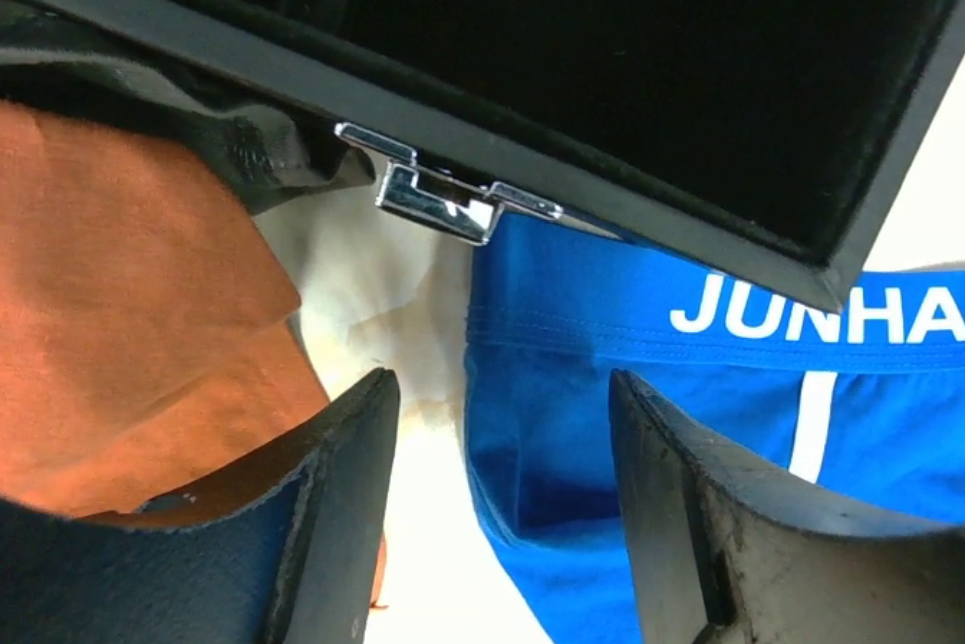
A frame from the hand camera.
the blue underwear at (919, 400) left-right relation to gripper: Right
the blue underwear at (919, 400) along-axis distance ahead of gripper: 17 millimeters
